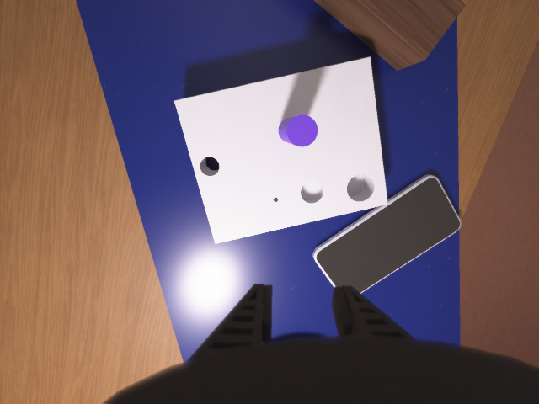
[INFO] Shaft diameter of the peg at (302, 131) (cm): 2 cm
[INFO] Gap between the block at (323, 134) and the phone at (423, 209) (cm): 1 cm
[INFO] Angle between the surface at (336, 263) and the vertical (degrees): 90°
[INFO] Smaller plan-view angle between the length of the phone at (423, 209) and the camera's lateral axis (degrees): 35°
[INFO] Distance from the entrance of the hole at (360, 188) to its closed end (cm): 2 cm
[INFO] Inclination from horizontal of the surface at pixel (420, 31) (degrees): 0°
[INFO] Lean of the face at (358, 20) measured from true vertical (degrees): 0°
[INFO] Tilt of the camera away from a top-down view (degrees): 15°
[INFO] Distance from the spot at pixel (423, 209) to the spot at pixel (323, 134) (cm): 13 cm
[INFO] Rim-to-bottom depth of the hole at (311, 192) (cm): 1 cm
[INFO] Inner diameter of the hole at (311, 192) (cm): 2 cm
